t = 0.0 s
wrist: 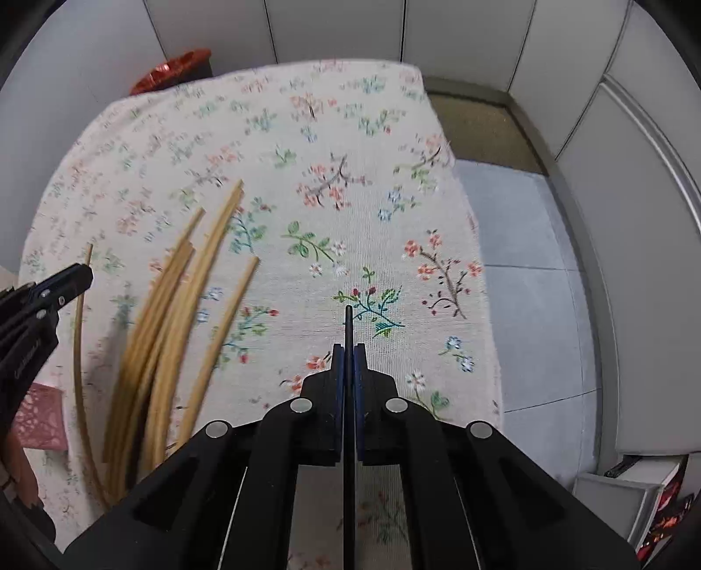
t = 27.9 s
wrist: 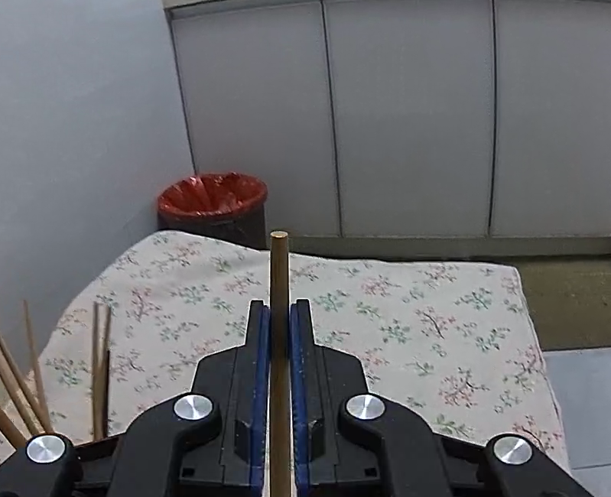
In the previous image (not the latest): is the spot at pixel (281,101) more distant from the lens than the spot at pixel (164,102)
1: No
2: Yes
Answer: 1
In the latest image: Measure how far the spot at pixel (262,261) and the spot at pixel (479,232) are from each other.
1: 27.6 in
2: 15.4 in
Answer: 1
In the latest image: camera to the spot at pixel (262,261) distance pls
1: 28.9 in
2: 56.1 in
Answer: 1
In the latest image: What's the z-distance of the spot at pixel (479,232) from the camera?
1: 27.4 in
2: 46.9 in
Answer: 2
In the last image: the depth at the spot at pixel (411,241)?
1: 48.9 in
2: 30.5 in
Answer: 1
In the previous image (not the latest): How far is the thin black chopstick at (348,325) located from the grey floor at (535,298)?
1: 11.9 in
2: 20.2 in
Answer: 2
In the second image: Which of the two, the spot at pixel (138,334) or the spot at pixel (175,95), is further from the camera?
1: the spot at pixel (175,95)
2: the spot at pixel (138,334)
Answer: 1
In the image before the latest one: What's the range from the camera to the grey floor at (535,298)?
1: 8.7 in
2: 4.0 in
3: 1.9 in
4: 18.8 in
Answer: 4
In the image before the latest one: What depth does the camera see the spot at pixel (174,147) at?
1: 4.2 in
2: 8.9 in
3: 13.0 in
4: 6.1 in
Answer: 2
